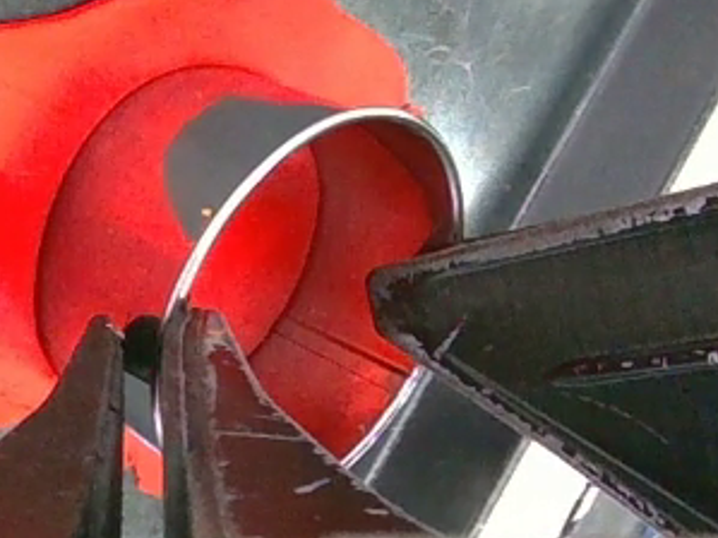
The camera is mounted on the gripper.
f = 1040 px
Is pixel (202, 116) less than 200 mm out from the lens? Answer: yep
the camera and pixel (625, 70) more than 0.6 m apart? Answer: nope
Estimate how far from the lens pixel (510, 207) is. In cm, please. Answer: around 27.6 cm
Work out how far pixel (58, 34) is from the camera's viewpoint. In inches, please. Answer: around 5.9 in
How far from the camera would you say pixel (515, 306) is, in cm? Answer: around 17.9 cm
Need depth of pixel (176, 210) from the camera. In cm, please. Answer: around 15.1 cm
